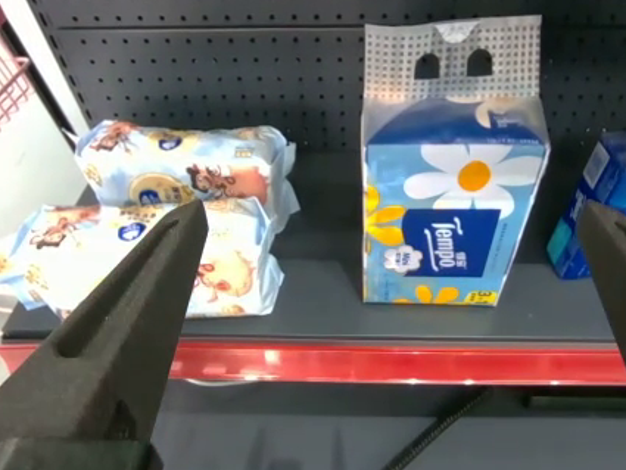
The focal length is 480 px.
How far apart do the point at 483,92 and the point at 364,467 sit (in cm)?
61.6

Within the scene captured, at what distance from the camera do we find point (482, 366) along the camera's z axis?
459 mm

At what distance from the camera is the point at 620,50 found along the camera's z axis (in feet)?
1.70

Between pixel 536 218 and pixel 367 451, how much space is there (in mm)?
460

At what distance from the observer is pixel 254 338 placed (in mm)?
474

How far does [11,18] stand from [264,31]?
0.28 meters

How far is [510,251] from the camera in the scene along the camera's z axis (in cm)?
41.0

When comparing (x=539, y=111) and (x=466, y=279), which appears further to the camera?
(x=466, y=279)

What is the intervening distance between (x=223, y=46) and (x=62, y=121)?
25.6cm

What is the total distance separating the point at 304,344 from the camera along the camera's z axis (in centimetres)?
46.7

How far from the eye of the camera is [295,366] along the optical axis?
18.68 inches

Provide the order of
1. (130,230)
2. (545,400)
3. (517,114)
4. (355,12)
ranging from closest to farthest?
(517,114), (130,230), (355,12), (545,400)

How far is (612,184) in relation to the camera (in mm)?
398

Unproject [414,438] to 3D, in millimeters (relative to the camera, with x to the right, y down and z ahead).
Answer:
(165, 328, 768)

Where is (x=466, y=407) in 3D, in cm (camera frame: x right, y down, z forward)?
(25.2, 28.3, 77.5)

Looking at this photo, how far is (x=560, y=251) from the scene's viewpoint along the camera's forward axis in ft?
1.58

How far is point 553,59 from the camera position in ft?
1.75

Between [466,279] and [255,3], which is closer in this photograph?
[466,279]

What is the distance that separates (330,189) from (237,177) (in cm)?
13.6

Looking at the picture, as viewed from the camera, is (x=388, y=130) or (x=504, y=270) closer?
(x=388, y=130)

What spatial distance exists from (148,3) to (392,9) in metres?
0.26

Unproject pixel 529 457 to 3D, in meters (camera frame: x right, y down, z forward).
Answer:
(0.339, 0.349, 0.730)

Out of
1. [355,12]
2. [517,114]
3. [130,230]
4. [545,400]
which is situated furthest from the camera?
[545,400]
